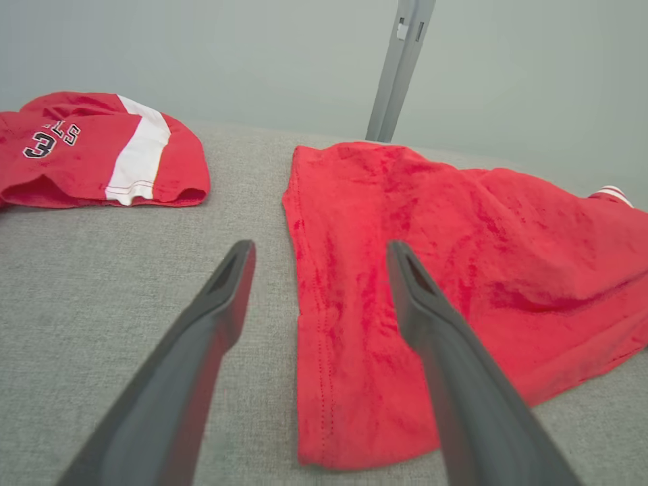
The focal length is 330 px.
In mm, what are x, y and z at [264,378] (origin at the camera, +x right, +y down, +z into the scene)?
(-33, 75, 184)

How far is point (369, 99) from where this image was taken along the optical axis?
28.49 inches

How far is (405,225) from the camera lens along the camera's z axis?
26.5 cm

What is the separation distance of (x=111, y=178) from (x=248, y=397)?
21.1 cm

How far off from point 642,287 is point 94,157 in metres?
0.47

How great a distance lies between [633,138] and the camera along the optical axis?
2.775 ft

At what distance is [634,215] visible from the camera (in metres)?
0.29

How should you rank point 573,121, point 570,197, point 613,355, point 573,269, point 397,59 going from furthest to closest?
point 573,121 > point 397,59 > point 570,197 > point 573,269 > point 613,355

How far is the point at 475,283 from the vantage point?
0.776ft

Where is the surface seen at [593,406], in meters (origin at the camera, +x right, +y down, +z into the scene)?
(0.169, 0.103, 0.209)

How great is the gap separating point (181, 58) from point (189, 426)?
745mm

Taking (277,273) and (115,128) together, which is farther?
(115,128)

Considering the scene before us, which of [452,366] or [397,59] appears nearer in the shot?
[452,366]

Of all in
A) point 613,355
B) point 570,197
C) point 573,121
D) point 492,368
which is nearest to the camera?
point 492,368

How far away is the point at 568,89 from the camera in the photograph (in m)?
0.75

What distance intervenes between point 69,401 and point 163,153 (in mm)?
217

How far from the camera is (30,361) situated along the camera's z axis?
6.56 inches

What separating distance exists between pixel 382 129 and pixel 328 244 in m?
0.60

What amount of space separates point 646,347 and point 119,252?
392mm

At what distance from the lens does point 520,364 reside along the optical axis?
216mm

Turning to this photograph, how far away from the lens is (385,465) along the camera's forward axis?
0.556 feet

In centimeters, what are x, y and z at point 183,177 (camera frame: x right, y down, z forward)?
(-12.0, -5.6, 27.7)

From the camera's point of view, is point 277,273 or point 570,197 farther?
point 570,197
